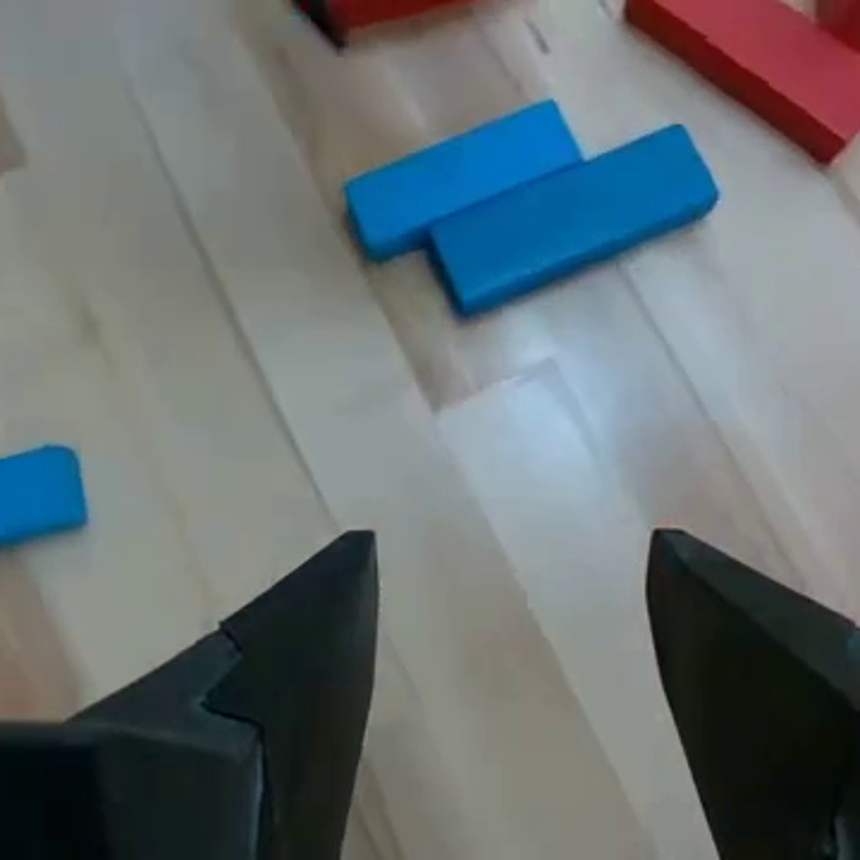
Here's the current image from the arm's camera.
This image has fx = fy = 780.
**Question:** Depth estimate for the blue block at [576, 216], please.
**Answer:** About 246 millimetres from the camera.

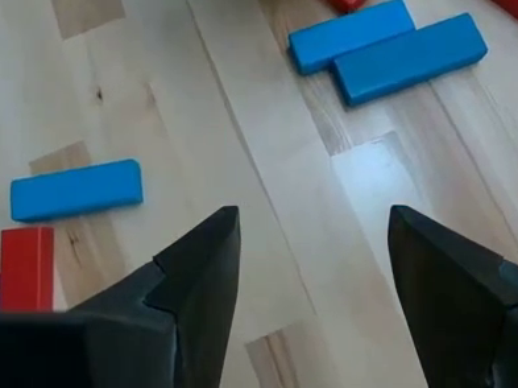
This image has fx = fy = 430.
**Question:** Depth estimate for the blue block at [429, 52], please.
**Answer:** About 259 millimetres from the camera.

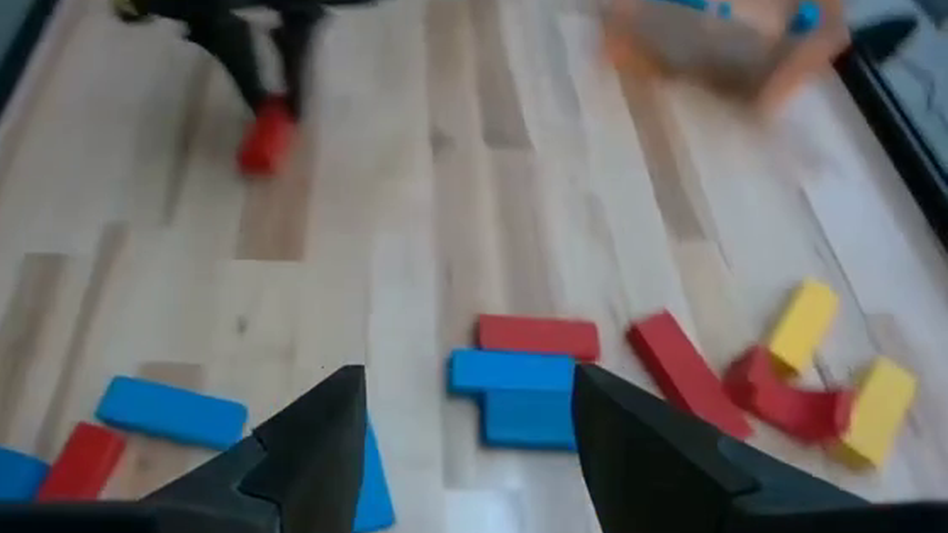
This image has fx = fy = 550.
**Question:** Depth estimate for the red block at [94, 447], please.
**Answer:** About 280 millimetres from the camera.

